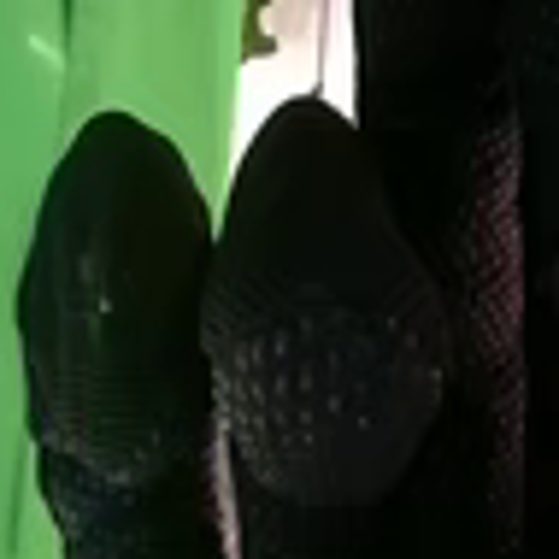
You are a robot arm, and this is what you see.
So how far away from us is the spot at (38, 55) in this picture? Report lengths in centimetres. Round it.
around 111 cm
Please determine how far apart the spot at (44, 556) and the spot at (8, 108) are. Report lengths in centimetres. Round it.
around 47 cm
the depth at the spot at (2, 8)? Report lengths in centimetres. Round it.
around 106 cm
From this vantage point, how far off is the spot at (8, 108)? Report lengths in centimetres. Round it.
around 110 cm
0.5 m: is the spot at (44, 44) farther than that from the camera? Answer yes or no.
yes
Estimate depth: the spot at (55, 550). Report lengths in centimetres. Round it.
around 131 cm
